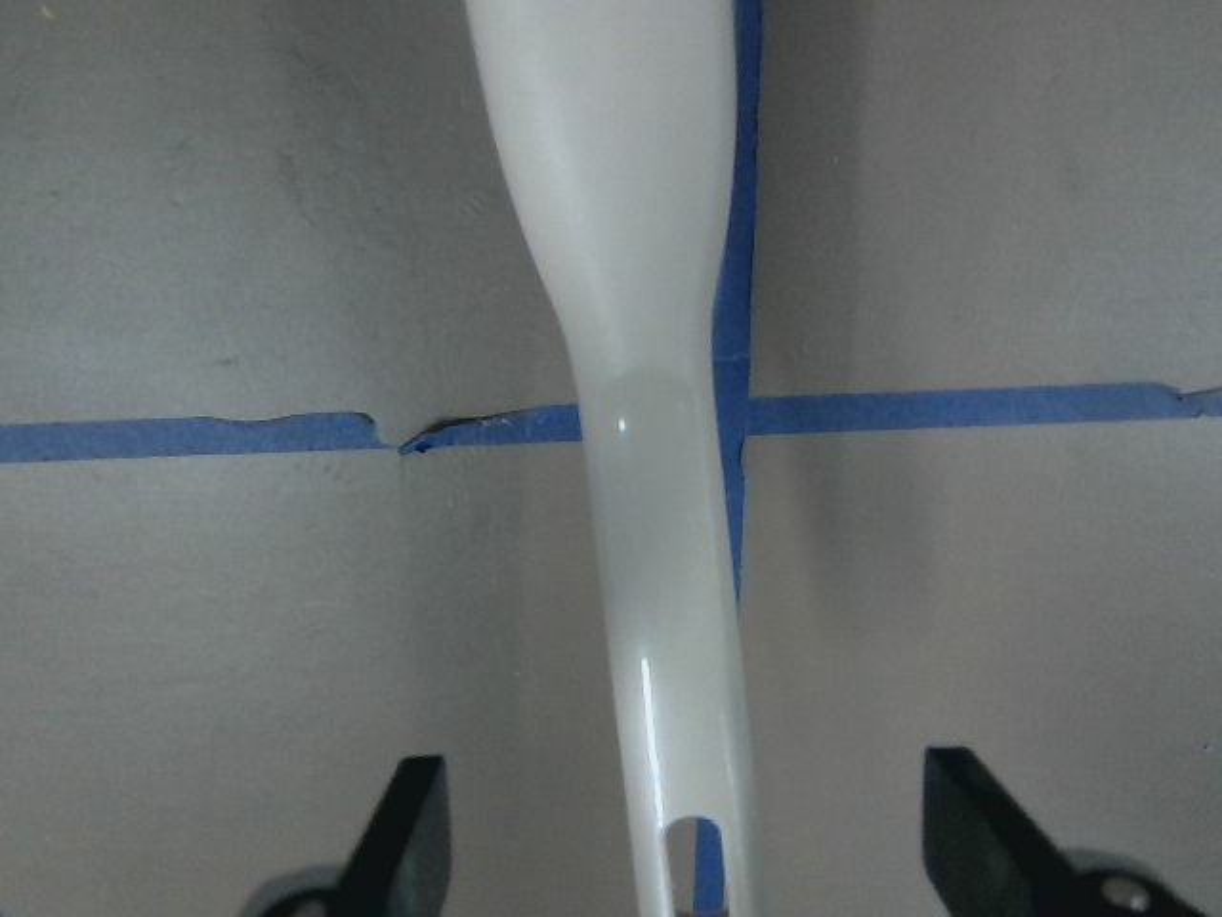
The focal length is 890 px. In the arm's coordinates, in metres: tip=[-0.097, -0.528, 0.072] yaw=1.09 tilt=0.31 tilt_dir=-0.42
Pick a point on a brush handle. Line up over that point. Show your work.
Brush handle: at (608, 94)
Going straight down, the gripper lands at: (679, 766)
Offset right in the image ≈ -0.010 m
Offset up in the image ≈ 0.114 m
Image right, in the arm's axes = (cos(yaw), sin(yaw)) = (cos(1.09), sin(1.09)) = (0.462, 0.887)
Image up, in the arm's axes = (-sin(yaw), cos(yaw)) = (-0.887, 0.462)
Move = offset right · image right + offset up · image up = -0.010 · (0.462, 0.887) + 0.114 · (-0.887, 0.462) = (-0.106, 0.044) m
New position = tip + move = (-0.097, -0.528) + (-0.106, 0.044) = (-0.203, -0.484) m
Distance to move = √((-0.106)² + 0.044²) = 0.115 m
Lined up before the move (within 0.02 m)? 0.115 ≥ 0.02, so no
